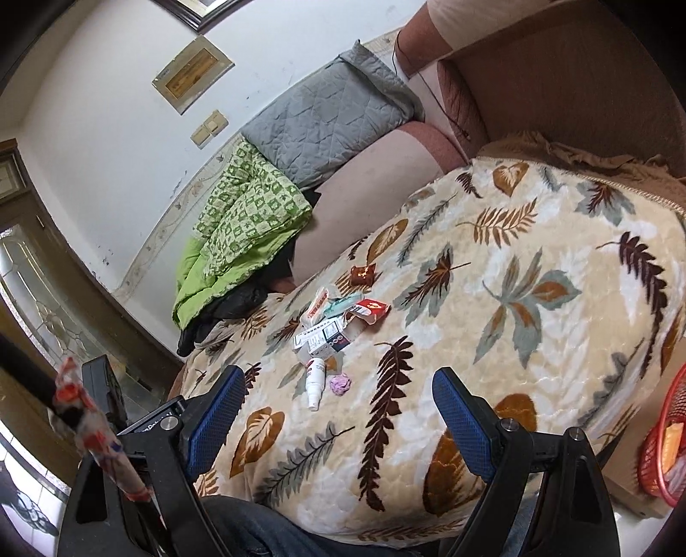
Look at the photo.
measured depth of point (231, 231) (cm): 83
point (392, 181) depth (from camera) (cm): 75
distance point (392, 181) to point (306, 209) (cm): 28
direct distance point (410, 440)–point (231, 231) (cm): 83
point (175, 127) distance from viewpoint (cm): 81
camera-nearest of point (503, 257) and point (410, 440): point (410, 440)
